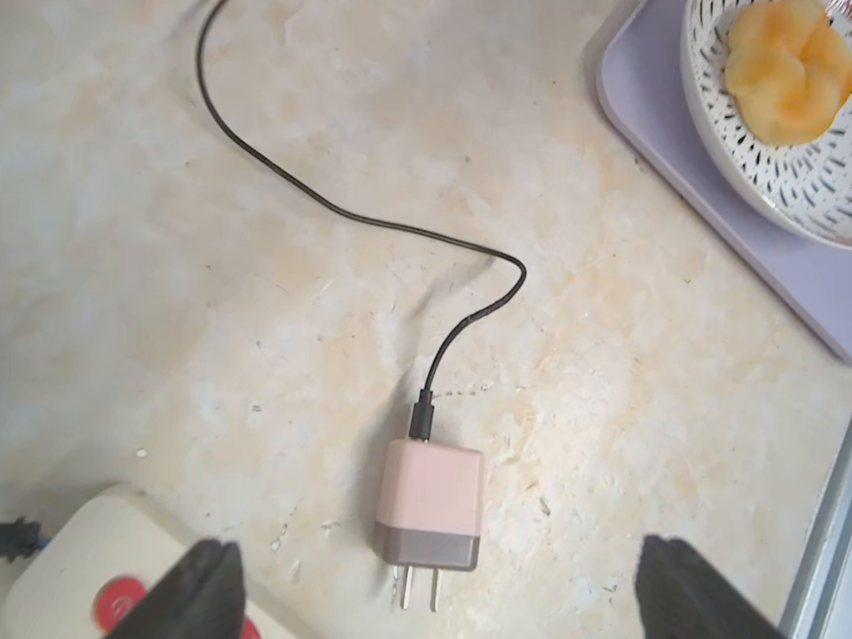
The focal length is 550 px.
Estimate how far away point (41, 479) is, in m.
0.202
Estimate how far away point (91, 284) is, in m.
0.223
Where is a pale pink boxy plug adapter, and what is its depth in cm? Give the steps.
Position in the image: (430, 494)
Edges: (380, 497), (482, 504)
Apparent size = √((482 − 380)² + (504 − 497)²) = 102 px
Real size ≈ 4.3 cm
Depth = focal length × real size ÷ apparent size = 550 × 4.3 ÷ 102 = 23.2 cm
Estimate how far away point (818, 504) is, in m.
0.320
